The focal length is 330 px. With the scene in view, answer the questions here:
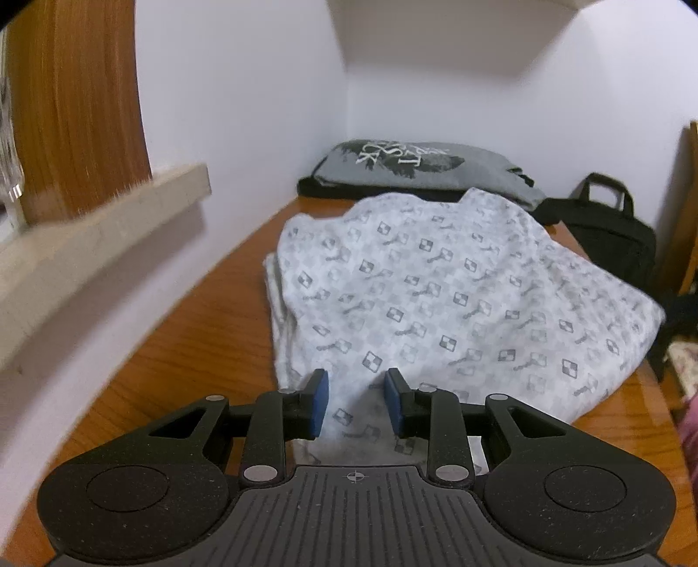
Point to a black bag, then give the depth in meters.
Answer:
(611, 235), 0.591 meters

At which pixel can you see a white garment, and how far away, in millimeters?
(436, 296), 207 millimeters

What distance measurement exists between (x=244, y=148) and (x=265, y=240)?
0.110 metres

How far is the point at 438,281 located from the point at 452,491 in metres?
0.172

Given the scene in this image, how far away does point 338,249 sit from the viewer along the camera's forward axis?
0.244 metres

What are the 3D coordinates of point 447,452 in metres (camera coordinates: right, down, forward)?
(0.021, 0.034, 0.066)

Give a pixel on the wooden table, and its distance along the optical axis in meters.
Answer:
[196,340], 0.225 meters

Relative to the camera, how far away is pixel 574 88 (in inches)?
19.12

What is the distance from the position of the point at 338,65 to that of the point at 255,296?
54.2cm

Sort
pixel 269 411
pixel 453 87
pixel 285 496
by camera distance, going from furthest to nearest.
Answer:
pixel 453 87
pixel 269 411
pixel 285 496

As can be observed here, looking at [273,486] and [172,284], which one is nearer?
[273,486]

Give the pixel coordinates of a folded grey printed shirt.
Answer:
(418, 167)

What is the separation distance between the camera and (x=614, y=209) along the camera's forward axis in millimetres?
596

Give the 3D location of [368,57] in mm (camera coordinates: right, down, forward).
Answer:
(28, -517, 561)

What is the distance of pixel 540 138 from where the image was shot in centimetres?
58.4

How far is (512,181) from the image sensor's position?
43.3cm

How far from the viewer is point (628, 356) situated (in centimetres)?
13.9

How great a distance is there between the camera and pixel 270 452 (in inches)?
2.65

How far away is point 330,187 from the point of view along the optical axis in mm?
467

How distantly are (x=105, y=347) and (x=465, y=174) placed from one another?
1.551 ft

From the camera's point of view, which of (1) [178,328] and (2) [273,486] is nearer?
(2) [273,486]

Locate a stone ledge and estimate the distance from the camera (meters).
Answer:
(88, 244), 0.134 meters
